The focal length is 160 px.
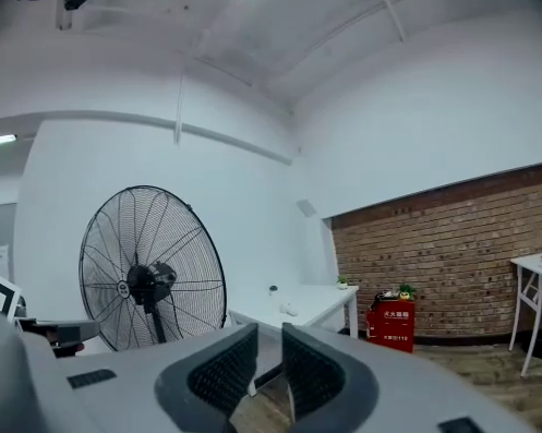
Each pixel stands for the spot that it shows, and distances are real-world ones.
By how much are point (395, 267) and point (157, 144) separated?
2.171m

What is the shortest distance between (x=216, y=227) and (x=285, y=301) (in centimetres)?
68.9

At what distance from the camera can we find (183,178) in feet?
3.409

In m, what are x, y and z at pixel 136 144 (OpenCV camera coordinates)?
(-0.848, -0.488, 0.866)

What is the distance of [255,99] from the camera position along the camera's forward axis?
1.660 metres

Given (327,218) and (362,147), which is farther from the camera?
(327,218)

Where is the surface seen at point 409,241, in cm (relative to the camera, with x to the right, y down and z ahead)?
(125.2, 18.7, 121.3)

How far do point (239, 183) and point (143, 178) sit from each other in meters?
0.698

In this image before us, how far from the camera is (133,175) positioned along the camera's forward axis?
32.39 inches

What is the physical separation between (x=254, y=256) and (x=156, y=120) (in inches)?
48.09

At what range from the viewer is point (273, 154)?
5.369 ft

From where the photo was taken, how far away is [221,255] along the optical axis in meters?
1.072

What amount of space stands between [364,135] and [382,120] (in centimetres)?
22.5

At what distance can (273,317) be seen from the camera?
750 millimetres

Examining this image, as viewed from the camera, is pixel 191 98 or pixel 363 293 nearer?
pixel 191 98

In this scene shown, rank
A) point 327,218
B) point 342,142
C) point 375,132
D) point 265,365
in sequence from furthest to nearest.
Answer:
1. point 327,218
2. point 342,142
3. point 375,132
4. point 265,365

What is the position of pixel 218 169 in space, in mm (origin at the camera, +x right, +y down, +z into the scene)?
(-400, -367, 1239)

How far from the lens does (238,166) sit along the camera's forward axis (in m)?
1.375

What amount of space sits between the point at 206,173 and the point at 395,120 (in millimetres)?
1687

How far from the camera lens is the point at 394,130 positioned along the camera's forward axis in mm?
1225

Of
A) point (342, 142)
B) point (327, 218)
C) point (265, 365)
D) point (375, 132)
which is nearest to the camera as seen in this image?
point (265, 365)

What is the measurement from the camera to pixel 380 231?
142.6cm

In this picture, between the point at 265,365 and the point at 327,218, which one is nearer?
the point at 265,365
